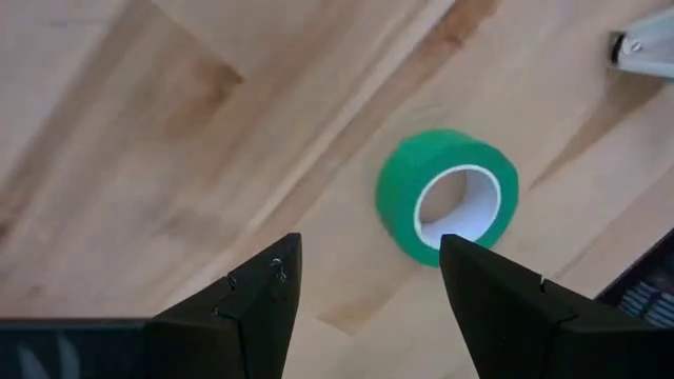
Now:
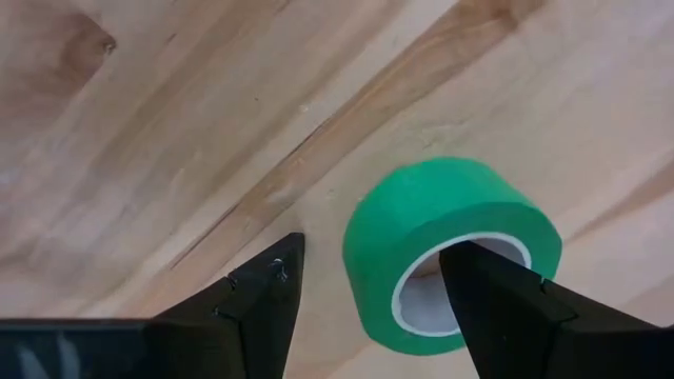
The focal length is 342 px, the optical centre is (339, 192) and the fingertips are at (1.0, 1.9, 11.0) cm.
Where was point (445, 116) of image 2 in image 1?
[430, 102]
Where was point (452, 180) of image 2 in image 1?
[439, 138]
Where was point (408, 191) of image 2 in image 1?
[412, 148]
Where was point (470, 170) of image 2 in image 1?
[450, 133]
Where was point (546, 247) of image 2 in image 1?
[506, 176]
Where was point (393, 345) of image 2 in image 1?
[422, 259]
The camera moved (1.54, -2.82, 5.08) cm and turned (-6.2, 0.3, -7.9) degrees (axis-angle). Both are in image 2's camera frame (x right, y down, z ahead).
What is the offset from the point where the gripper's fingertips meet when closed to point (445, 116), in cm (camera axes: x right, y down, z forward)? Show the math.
Match in image 1: (430, 102)
Lens distortion: small
Without the rotation = (430, 102) rotated by (6.2, -0.3, 7.9) degrees = (446, 75)
Parallax in y = 75 - 116 = -41 px
Pixels from centre = 75 - 192 = -117 px
Depth = (focal length * move down - pixels from centre * move ahead) / parallax = (342 * (-2.82) - (-117) * 5.08) / (-41) = (-964.44 - (-594.36)) / (-41) = -370.08 / (-41) = 9.0 cm
Right of the camera = (x - centre x) * depth / focal length = (445 - 339) * 9.0 / 342 = 2.8 cm
Down from the camera = (y - centre y) * depth / focal length = (116 - 192) * 9.0 / 342 = -2.0 cm
Offset = (right, down, depth) - fingertips = (2.8, -2.0, 9.0) - (1.0, 1.9, 11.0) = (1.8, -3.9, -2.0) cm
Between the fingers? no
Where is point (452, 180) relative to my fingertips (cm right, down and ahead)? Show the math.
Match in image 1: (439, 138)
Lens distortion: small
Without the rotation = (439, 138) rotated by (6.2, -0.3, 7.9) degrees = (448, 114)
Parallax in y = 114 - 180 = -66 px
Pixels from centre = 114 - 192 = -78 px
Depth = (focal length * move down - pixels from centre * move ahead) / parallax = (342 * (-2.82) - (-78) * 5.08) / (-66) = (-964.44 - (-396.24)) / (-66) = -568.2 / (-66) = 8.6 cm
Right of the camera = (x - centre x) * depth / focal length = (452 - 339) * 8.6 / 342 = 2.8 cm
Down from the camera = (y - centre y) * depth / focal length = (180 - 192) * 8.6 / 342 = -0.3 cm
Offset = (right, down, depth) - fingertips = (2.8, -0.3, 8.6) - (1.0, 1.9, 11.0) = (1.8, -2.2, -2.4) cm
Between the fingers? no
